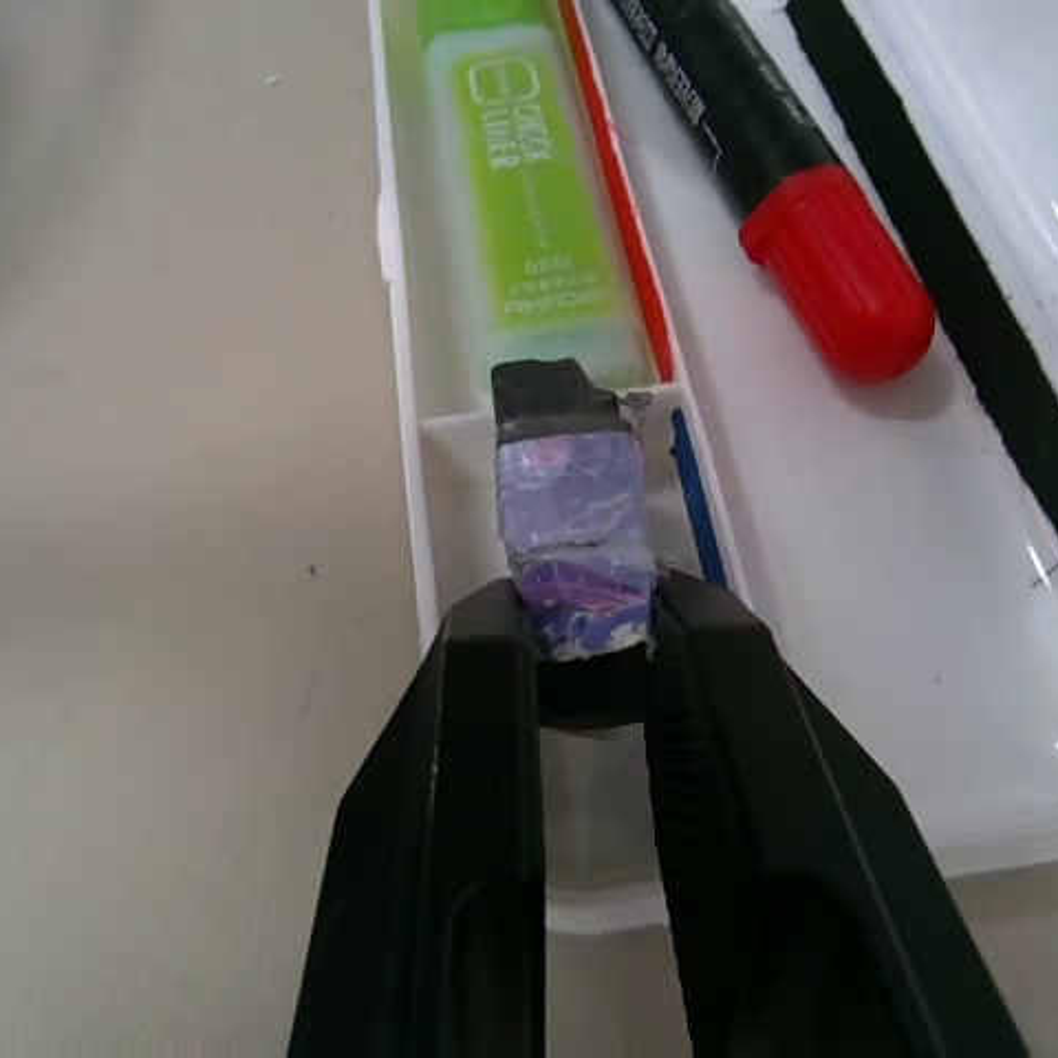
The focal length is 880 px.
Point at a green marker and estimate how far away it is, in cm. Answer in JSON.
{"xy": [538, 276], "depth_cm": 12.2}
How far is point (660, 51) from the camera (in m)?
0.158
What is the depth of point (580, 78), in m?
0.148
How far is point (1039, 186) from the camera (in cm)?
14.3
